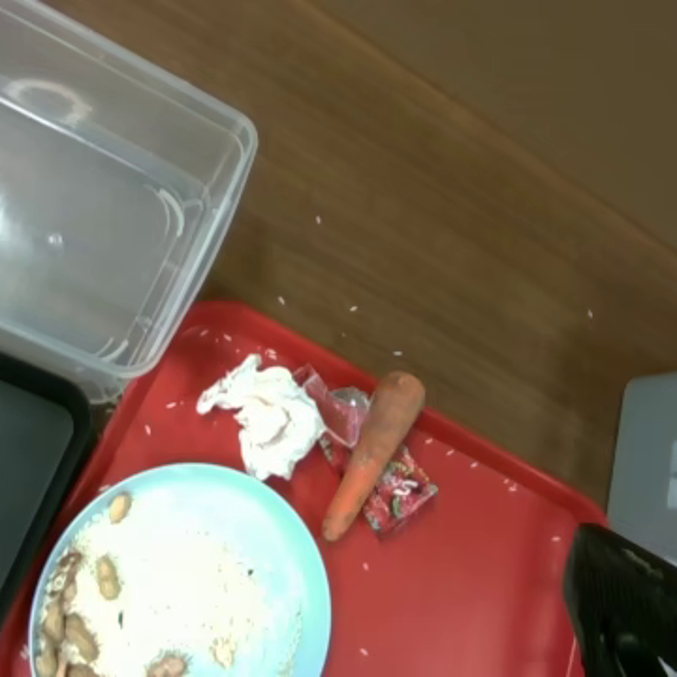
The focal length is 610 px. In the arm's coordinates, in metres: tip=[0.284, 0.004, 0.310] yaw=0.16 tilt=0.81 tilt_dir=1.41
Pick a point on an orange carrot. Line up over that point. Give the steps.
Orange carrot: at (395, 405)
Where the gripper would land: (115, 535)
Offset right in the picture ≈ 0.183 m
Offset up in the picture ≈ 0.089 m
Picture right, in the arm's axes = (cos(yaw), sin(yaw)) = (cos(0.16), sin(0.16)) = (0.987, 0.159)
Picture up, in the arm's axes = (-sin(yaw), cos(yaw)) = (-0.159, 0.987)
Move = offset right × picture right + offset up × picture up = 0.183 × (0.987, 0.159) + 0.089 × (-0.159, 0.987) = (0.166, 0.117) m
Goal = tip + move = (0.284, 0.004) + (0.166, 0.117) = (0.450, 0.121) m
Distance to move = √(0.166² + 0.117²) = 0.203 m
Already lined up (within 0.02 m)? 0.203 ≥ 0.02, so no
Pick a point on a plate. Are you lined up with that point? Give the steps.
Plate: at (207, 495)
Where the gripper would land: (115, 535)
Offset right in the picture ≈ 0.058 m
Offset up in the picture ≈ 0.026 m
Picture right, in the arm's axes = (cos(yaw), sin(yaw)) = (cos(0.16), sin(0.16)) = (0.987, 0.159)
Picture up, in the arm's axes = (-sin(yaw), cos(yaw)) = (-0.159, 0.987)
Move = offset right × picture right + offset up × picture up = 0.058 × (0.987, 0.159) + 0.026 × (-0.159, 0.987) = (0.053, 0.035) m
Goal = tip + move = (0.284, 0.004) + (0.053, 0.035) = (0.337, 0.039) m
Distance to move = √(0.053² + 0.035²) = 0.064 m
Lined up (within 0.02 m)? 0.064 ≥ 0.02, so no
